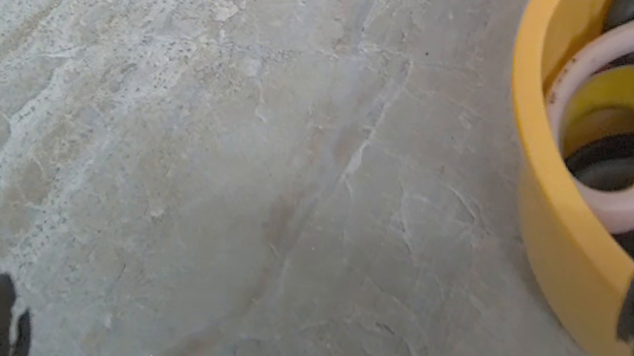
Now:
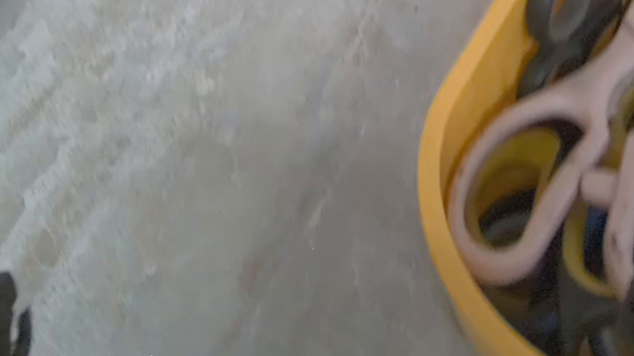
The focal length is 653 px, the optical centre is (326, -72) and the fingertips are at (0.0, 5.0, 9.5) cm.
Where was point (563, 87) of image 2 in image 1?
out of view
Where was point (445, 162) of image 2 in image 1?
[542, 90]
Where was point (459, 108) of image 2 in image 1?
[552, 30]
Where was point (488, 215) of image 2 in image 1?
[577, 161]
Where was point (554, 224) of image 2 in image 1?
out of view
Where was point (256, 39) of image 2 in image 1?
out of view
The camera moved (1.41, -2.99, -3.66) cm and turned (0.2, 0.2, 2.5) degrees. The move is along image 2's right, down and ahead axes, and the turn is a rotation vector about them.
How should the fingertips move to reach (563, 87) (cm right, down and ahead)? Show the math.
In image 1: out of view, so can't triangulate
Depth ≈ 20.7 cm
Right of the camera ≈ 7.5 cm
Down from the camera ≈ 4.7 cm
Offset = (right, down, depth) - fingertips = (7.5, 4.7, 20.7) - (0.0, 5.0, 9.5) = (7.5, -0.3, 11.2) cm
If I closed now, would that point be between the fingertips? no
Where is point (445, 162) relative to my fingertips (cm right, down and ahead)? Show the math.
In image 1: (542, 90)
Lens distortion: small
Without the rotation = (542, 90) rotated by (-0.2, -0.2, -2.5) degrees = (547, 83)
Disparity in x = 547 - 445 = 102 px
Pixels from centre = 547 - 326 = 221 px
Depth = (focal length × move right - pixels from centre × move ahead) / disparity = (653 × 1.41 - 221 × (-3.66)) / 102 = (920.73 - (-808.86)) / 102 = 1729.59 / 102 = 17.0 cm
Right of the camera ≈ 3.1 cm
Down from the camera ≈ 5.7 cm
Offset = (right, down, depth) - fingertips = (3.1, 5.7, 17.0) - (0.0, 5.0, 9.5) = (3.1, 0.7, 7.5) cm
If I closed now, would that point be between the fingertips? no
